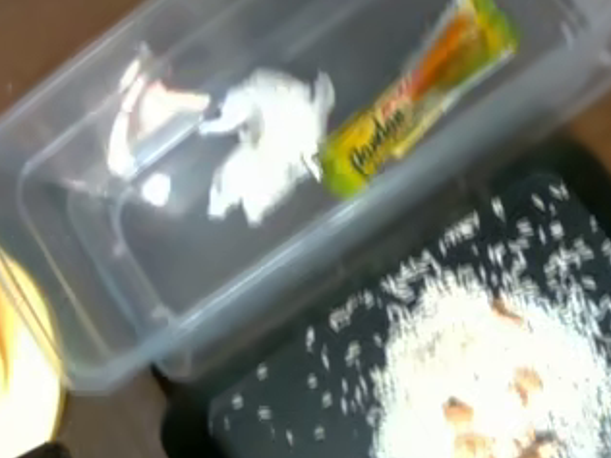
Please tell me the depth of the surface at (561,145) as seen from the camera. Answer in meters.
0.331 m
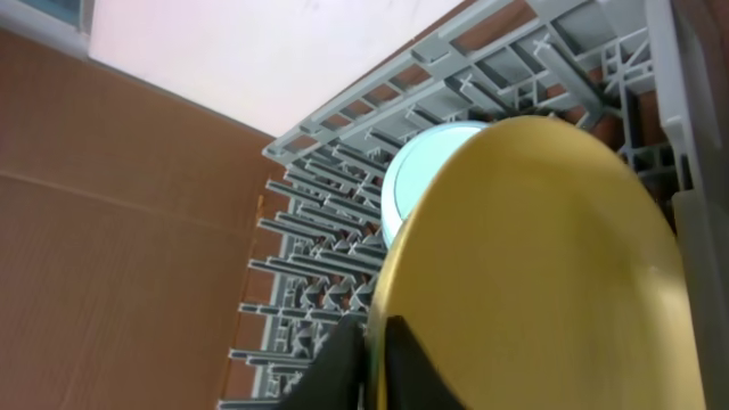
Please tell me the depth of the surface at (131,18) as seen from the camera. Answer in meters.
0.525 m
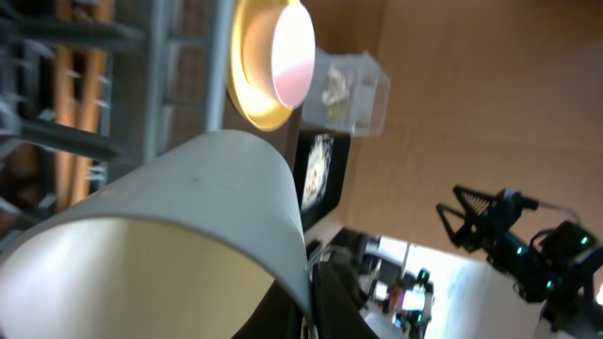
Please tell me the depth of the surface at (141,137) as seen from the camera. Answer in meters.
0.203 m
